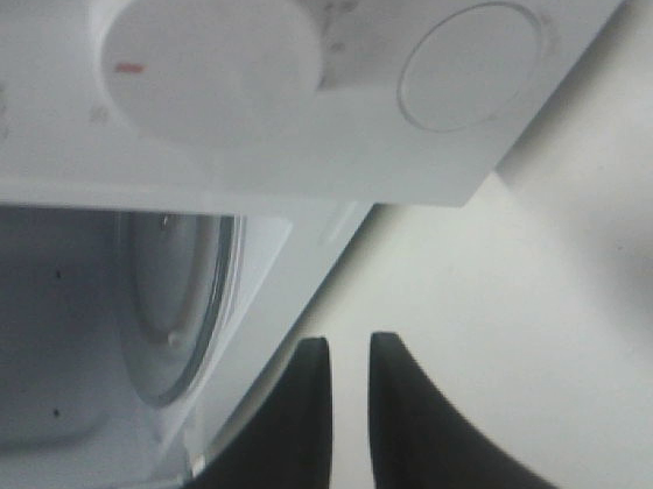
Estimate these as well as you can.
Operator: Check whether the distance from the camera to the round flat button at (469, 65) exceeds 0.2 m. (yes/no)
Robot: No
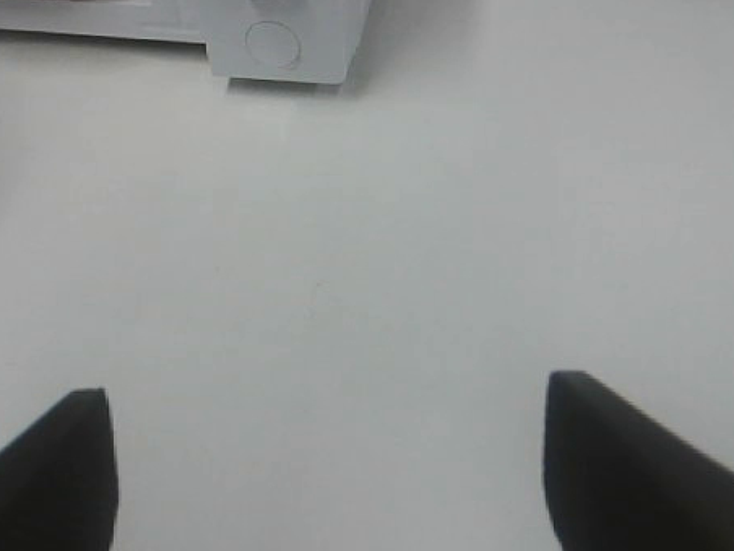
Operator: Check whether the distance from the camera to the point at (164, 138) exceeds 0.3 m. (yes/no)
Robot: Yes
